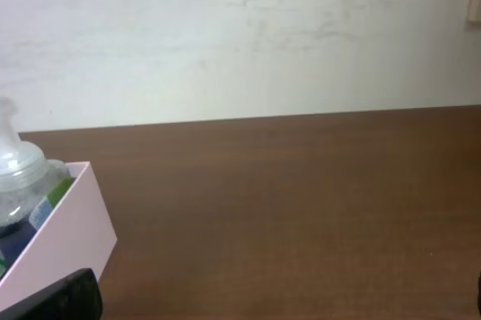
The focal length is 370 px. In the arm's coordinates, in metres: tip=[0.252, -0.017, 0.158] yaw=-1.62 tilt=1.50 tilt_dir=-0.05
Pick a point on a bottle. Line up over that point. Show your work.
Bottle: pixel (26, 181)
Going straight down, the gripper lands: below the image
Gap right in the image ≈ -0.183 m
Gap up in the image ≈ 0.152 m
Image right, in the arm's axes = (cos(yaw), sin(yaw)) = (cos(-1.62), sin(-1.62)) = (-0.049, -0.999)
Image up, in the arm's axes = (-sin(yaw), cos(yaw)) = (0.999, -0.049)
Move = gap right × image right + gap up × image up = -0.183 × (-0.049, -0.999) + 0.152 × (0.999, -0.049) = (0.161, 0.175) m
Target = tip + move = (0.252, -0.017) + (0.161, 0.175) = (0.413, 0.158) m
Length of the move = √(0.161² + 0.175²) = 0.238 m
Lined up to begin with (within 0.02 m)? 0.238 ≥ 0.02, so no
